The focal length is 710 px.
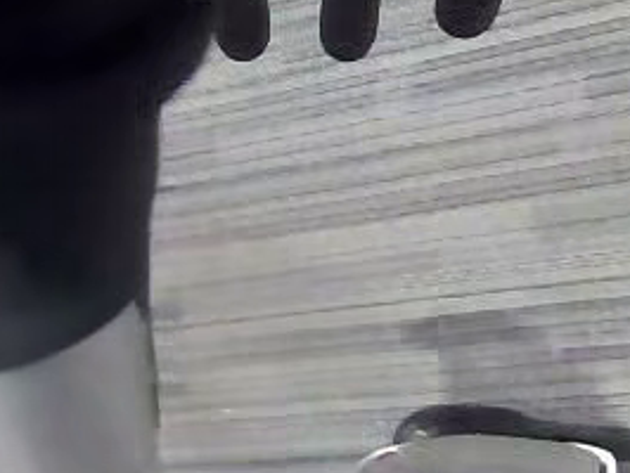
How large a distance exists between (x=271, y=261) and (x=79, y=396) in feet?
2.059

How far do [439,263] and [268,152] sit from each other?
20.2cm

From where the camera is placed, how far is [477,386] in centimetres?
61.5

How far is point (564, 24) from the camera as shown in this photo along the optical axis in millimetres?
633

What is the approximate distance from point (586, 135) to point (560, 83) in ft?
0.169

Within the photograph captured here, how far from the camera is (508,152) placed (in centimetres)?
63.4

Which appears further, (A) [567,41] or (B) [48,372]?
(A) [567,41]

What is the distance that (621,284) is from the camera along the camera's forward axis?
1.937ft

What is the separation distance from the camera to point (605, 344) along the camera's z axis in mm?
588

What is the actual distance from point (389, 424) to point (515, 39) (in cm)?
36.0

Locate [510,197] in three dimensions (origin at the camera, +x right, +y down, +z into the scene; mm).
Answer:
(167, -35, 628)

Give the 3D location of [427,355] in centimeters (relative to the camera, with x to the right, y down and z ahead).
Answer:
(9.7, 10.3, 63.2)

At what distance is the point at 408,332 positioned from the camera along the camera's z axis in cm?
63.9

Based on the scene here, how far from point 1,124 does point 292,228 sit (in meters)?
0.643

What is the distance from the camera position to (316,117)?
0.698 meters

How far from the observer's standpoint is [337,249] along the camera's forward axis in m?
0.672

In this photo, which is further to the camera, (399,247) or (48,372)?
(399,247)

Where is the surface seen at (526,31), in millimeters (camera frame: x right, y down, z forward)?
(187, -183, 644)

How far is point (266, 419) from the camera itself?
2.200ft

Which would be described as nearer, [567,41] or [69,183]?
[69,183]
